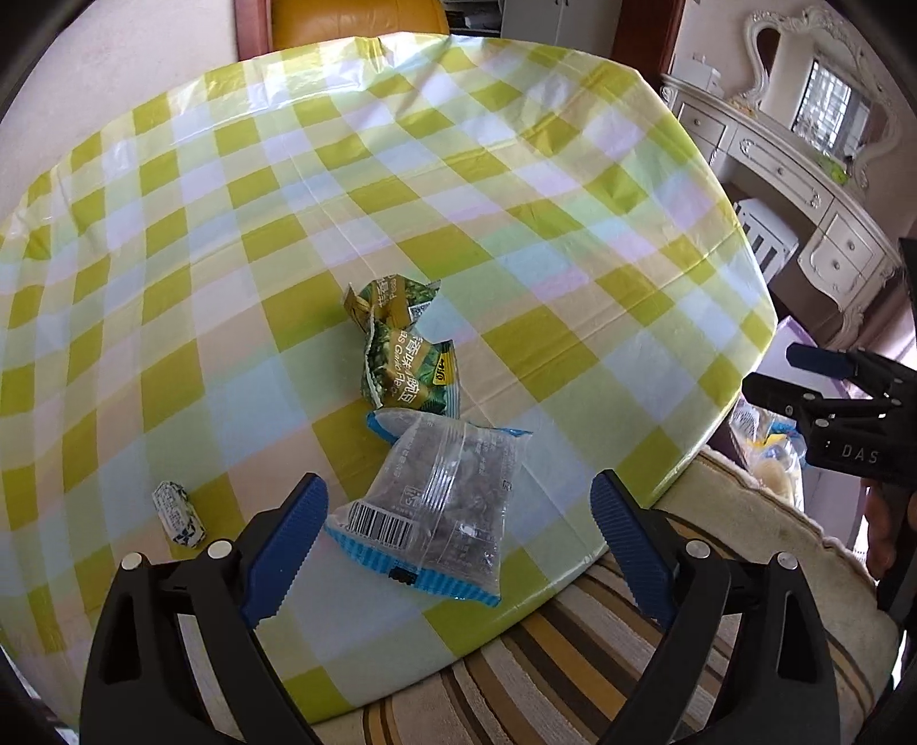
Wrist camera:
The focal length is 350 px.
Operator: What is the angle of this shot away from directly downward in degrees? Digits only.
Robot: 33
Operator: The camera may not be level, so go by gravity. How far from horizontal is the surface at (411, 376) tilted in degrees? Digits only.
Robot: 38
